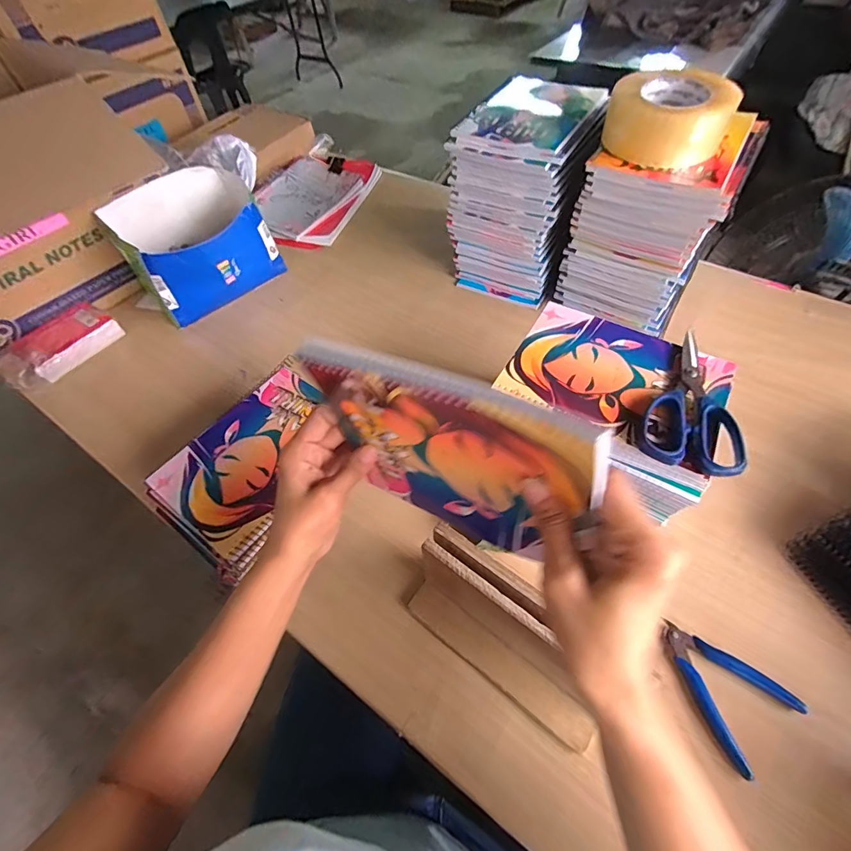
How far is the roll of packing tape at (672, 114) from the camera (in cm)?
48.1
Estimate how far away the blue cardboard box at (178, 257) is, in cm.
71.4
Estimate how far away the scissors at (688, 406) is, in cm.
38.3
